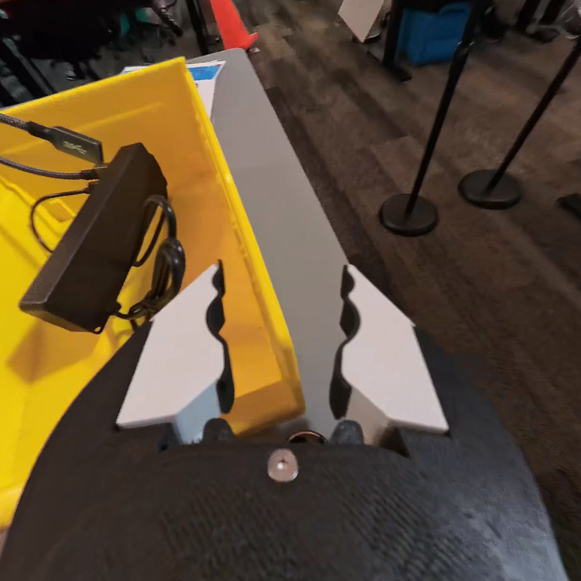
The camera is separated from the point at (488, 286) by 96.6 centimeters.
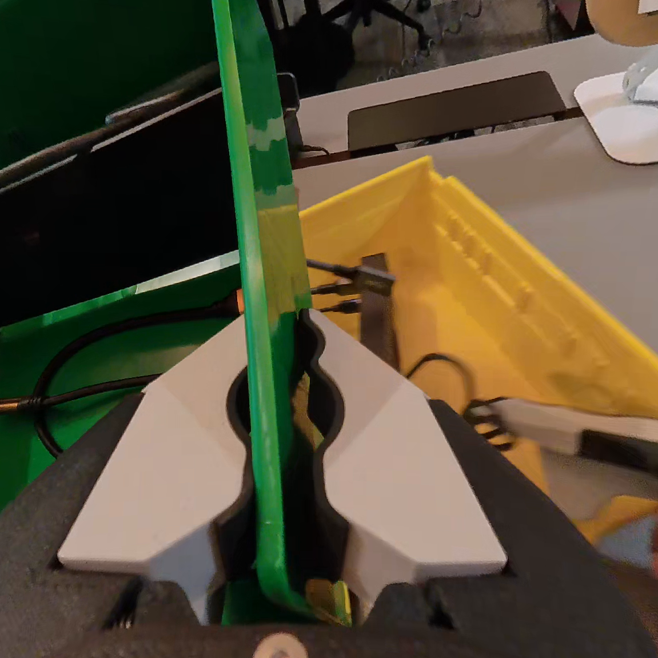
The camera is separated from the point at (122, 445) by 7.9 centimeters.
